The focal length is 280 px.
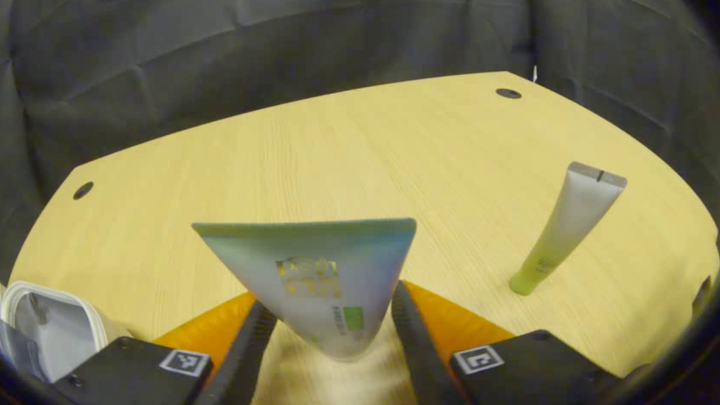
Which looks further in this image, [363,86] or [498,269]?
[363,86]

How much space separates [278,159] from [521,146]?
1.111 ft

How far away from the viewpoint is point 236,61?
0.585 meters

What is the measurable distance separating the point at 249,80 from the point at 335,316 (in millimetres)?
736

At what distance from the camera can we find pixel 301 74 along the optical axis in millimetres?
655

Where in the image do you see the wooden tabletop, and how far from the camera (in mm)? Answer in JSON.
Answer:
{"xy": [315, 149], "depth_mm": 362}

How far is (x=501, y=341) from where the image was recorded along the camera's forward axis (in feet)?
0.262

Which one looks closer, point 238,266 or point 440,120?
point 238,266

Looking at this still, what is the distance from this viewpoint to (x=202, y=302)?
18.8cm

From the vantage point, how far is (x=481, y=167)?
30.3 cm

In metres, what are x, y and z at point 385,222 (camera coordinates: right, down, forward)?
(0.007, 0.006, 0.074)

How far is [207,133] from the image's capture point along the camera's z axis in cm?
44.9

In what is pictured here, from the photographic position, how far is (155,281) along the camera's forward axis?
19.9 cm

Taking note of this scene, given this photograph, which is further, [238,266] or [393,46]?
[393,46]

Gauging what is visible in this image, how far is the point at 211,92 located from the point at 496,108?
0.707 m

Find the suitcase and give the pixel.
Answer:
(40, 326)

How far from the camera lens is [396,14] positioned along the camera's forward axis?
592mm

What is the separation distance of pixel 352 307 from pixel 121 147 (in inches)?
37.84

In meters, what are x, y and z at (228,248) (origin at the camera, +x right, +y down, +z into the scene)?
(-0.040, 0.017, 0.078)

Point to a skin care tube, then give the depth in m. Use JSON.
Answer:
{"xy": [319, 278], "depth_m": 0.082}
